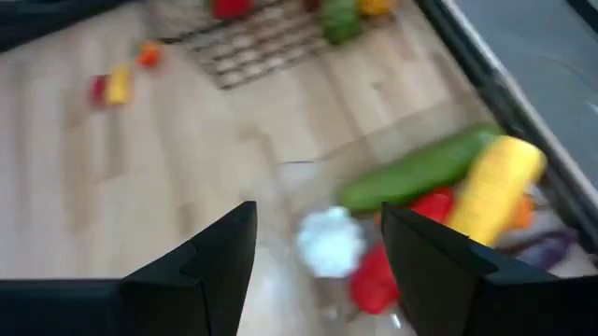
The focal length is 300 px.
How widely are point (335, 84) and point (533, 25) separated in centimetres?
23.3

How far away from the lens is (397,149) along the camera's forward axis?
322 mm

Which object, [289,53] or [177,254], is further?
[289,53]

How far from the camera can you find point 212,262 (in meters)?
0.065

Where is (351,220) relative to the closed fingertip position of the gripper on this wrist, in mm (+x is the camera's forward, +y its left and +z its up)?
(166, -38, -32)

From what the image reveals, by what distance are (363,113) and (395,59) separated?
0.082 metres

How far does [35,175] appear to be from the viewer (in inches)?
15.08

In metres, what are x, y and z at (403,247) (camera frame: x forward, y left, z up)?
(0.094, -0.033, -0.026)

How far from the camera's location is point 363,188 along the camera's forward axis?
0.273 metres

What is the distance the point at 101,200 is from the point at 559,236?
46.0 cm

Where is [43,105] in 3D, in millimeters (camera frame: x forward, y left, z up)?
(422, 358, 84)

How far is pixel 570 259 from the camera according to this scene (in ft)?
0.856

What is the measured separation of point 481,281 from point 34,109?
0.553 metres

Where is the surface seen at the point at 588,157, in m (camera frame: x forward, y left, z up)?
(0.272, -0.263, 0.007)

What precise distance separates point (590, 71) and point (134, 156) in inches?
20.15

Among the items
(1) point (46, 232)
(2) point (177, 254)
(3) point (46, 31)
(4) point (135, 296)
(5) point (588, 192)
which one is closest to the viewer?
(4) point (135, 296)

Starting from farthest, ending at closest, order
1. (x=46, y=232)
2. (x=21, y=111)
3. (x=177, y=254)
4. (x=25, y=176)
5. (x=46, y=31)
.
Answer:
(x=46, y=31)
(x=21, y=111)
(x=25, y=176)
(x=46, y=232)
(x=177, y=254)

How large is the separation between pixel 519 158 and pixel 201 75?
35.6 centimetres

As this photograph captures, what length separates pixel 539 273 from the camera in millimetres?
62

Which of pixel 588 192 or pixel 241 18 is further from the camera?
pixel 241 18

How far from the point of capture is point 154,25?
17.36 inches

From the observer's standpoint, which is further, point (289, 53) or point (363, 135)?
point (289, 53)

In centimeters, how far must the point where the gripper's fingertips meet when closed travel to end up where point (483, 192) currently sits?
17.2

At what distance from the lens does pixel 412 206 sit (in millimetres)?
262

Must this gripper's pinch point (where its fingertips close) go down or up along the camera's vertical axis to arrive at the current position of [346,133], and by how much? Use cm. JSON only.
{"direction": "up", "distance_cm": 5.4}

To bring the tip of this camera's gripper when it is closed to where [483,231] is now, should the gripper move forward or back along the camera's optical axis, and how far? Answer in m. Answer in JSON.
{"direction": "forward", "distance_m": 0.111}

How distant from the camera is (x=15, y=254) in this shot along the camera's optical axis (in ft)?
1.144
